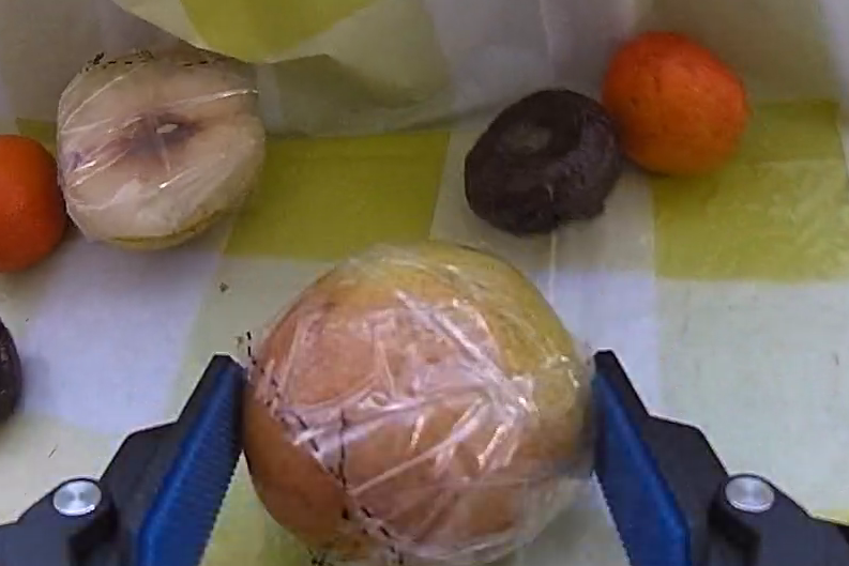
The z-distance from the camera to the dark round fruit at [546, 163] is 16 cm.
A grasp on the dark round fruit at [546, 163] requires a jaw opening of about 4 cm.
In camera coordinates, the orange at [677, 105] has a depth of 16 cm.
